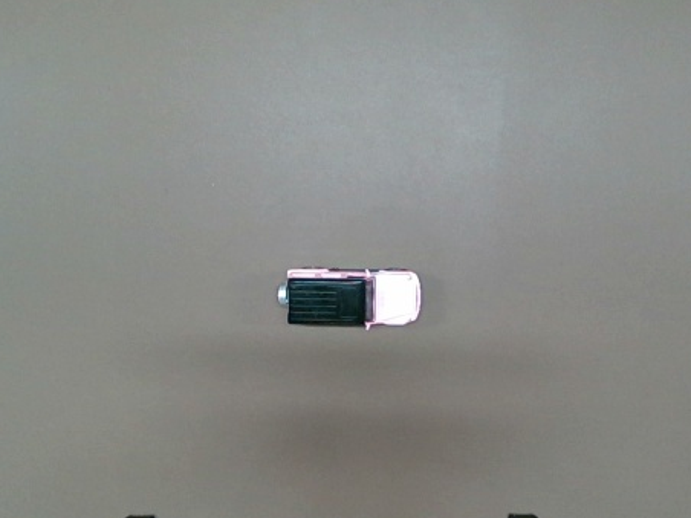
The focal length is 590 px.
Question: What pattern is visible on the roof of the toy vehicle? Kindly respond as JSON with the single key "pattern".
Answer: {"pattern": "parallel lengthwise ridges"}

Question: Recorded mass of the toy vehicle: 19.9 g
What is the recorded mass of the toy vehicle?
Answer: The recorded mass of the toy vehicle is 19.9 g.

Question: Give me the range from the camera to the jeep seen at <352, 298>. Round it.
Answer: 53 centimetres

Question: Pixel <340, 187> is how far from the camera? Round it.
Answer: 57 centimetres

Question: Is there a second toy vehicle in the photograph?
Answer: No, there is only one.

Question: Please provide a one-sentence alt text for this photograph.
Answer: A toy off-road vehicle is seen from above on a plain greyish surface.

